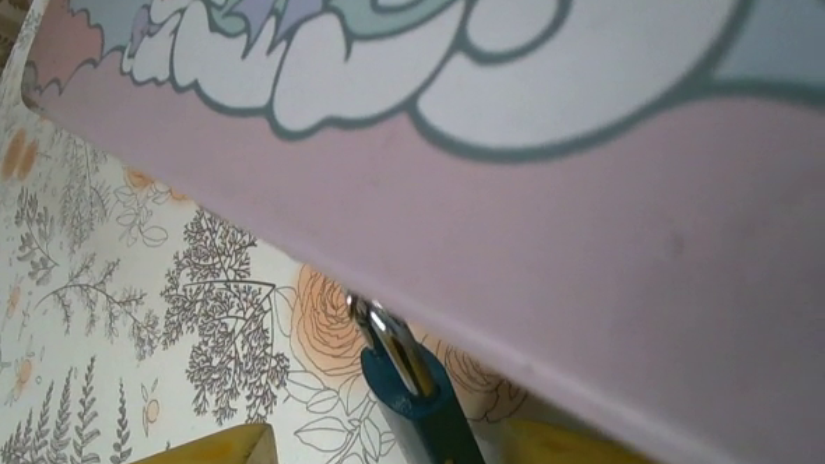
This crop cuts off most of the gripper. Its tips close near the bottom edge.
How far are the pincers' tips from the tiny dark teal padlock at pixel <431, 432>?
Approx. 0.020 metres.
